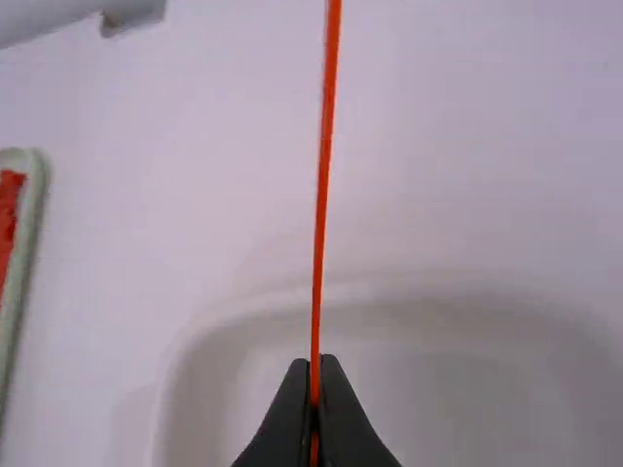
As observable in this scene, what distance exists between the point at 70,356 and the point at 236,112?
19.5cm

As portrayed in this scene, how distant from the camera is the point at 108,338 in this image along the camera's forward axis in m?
0.242

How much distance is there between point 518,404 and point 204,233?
0.619 ft

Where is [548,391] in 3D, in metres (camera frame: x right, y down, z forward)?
(0.098, 0.064, 0.157)

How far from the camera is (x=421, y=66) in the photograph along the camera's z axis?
0.730 ft

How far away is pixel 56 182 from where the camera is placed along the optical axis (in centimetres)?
29.5

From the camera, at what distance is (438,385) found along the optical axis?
0.173m

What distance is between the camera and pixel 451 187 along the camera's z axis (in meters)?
0.198

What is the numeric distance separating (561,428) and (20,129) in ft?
1.419

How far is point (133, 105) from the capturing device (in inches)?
11.49

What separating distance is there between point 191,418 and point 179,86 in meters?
0.227

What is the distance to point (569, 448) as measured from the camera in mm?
151

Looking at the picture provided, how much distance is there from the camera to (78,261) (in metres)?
0.267

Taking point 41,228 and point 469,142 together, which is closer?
point 469,142

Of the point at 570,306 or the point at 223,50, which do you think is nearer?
the point at 570,306

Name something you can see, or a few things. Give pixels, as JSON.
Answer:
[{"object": "thin red plastic cable tie", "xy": [325, 195]}]

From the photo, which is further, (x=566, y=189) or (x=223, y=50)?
(x=223, y=50)

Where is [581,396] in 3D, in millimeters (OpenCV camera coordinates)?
(107, 63, 150)
